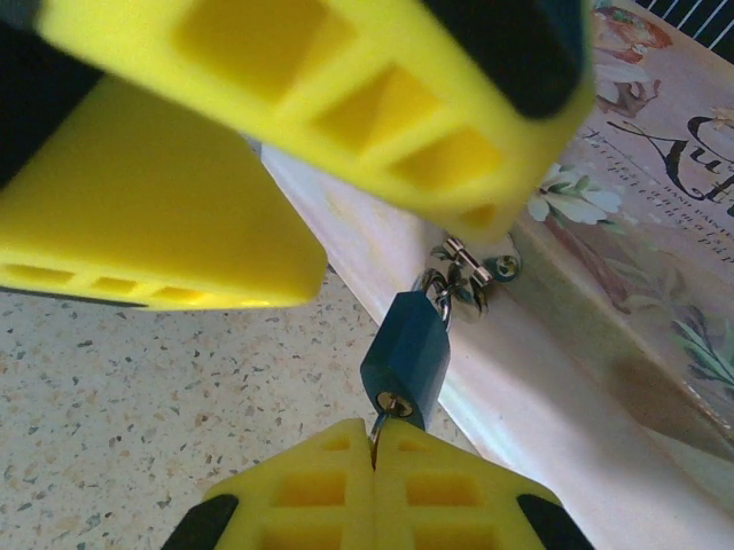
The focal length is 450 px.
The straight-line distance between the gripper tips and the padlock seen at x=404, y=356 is 1.9 cm.
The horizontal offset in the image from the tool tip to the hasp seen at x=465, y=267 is 2.3 cm right.
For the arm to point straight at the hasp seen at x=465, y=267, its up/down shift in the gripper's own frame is 2.5 cm up.
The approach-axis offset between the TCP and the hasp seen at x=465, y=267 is 3.5 cm.
